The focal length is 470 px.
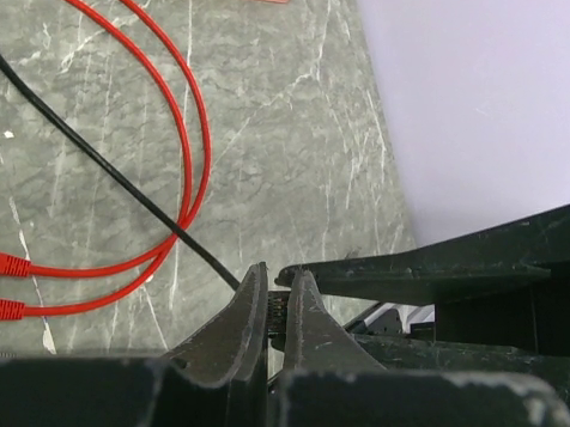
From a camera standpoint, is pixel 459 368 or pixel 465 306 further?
pixel 465 306

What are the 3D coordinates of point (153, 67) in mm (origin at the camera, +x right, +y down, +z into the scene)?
(-114, -127, 414)

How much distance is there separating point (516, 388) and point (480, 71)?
77.4 centimetres

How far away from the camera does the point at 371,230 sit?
67.5 centimetres

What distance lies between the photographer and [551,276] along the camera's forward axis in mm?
142

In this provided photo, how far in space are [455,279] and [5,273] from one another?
0.264 metres

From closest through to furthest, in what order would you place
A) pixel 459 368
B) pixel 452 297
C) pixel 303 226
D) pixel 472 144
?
pixel 459 368
pixel 452 297
pixel 303 226
pixel 472 144

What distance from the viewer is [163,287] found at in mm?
388

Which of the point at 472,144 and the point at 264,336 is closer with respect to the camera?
the point at 264,336

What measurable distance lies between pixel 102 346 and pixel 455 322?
25.8 cm

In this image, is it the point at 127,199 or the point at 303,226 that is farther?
the point at 303,226

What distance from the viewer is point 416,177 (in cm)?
81.0

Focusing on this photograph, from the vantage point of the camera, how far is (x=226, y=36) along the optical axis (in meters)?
0.504

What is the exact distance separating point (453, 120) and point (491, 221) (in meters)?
0.177

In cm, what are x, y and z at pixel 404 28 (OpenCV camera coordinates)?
(19.9, -30.9, 77.5)

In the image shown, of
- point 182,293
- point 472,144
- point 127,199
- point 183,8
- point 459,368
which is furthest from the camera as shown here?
point 472,144

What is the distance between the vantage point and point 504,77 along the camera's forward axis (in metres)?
0.694

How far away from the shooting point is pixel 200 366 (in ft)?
0.239

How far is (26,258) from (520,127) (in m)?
0.668

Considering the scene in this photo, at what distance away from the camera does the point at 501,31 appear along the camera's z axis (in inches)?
26.97

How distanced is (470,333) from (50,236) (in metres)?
0.278

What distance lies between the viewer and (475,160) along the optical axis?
743 mm

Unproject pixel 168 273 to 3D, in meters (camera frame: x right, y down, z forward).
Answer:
(-0.097, 0.050, 0.394)
